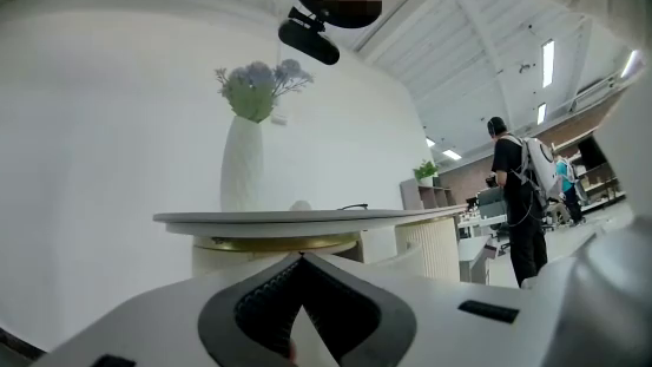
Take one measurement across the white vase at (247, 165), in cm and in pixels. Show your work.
Physical size ≈ 6.5 cm
Edges: (223, 163), (262, 167)
Size in the image = √((262 − 223)² + (167 − 163)²) = 39 px
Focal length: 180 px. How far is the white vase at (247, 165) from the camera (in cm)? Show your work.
Distance from the camera = focal length × physical size / size in the image = 180 × 6.5 / 39 = 30.0 cm
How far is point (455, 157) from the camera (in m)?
4.295
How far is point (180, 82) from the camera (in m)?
0.751
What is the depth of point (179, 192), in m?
0.625
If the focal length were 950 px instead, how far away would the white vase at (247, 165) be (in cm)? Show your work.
Distance from the camera = focal length × physical size / size in the image = 950 × 6.5 / 39 = 158.3 cm
